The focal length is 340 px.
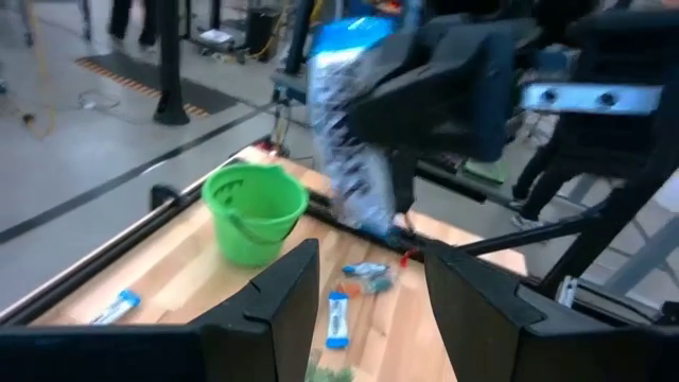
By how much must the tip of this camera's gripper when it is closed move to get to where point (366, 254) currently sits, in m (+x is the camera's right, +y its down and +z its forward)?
(0.039, 0.103, 0.593)

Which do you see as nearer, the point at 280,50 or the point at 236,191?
the point at 236,191

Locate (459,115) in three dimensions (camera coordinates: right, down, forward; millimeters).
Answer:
(53, -36, 154)

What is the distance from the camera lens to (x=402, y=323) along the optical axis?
1.920 feet

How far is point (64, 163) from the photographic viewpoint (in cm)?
195.9

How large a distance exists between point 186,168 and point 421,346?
206.1 centimetres

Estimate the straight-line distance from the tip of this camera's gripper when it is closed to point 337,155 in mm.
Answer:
47

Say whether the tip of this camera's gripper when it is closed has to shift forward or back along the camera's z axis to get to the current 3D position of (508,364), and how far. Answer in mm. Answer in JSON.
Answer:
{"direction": "back", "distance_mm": 46}

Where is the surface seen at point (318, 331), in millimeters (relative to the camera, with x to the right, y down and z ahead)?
(-37, 213, 533)

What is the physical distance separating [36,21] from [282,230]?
456.7cm

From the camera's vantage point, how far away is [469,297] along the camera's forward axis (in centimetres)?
7.7

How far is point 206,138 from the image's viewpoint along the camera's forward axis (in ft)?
8.440

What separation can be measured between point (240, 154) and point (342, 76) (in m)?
0.806

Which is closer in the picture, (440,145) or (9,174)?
(440,145)

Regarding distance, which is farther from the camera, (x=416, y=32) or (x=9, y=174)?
(x=9, y=174)

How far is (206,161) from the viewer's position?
91.91 inches

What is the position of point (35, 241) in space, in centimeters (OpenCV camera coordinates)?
(-136.6, 21.0, 151.2)

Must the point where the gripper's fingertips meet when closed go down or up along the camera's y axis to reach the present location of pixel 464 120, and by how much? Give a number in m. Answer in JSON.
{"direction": "up", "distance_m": 0.052}

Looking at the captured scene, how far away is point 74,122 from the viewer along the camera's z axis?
90.64 inches

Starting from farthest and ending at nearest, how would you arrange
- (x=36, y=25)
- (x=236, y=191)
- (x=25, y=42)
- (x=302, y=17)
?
1. (x=36, y=25)
2. (x=25, y=42)
3. (x=302, y=17)
4. (x=236, y=191)

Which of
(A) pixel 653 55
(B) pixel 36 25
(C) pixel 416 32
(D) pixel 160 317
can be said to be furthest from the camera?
(B) pixel 36 25

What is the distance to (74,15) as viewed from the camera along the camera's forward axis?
3506mm

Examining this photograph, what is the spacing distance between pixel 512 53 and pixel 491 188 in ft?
2.887

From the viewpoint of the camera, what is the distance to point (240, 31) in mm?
4511

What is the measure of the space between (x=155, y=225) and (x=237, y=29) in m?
4.659

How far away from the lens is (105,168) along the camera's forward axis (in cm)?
202.4

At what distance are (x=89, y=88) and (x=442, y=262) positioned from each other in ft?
11.242
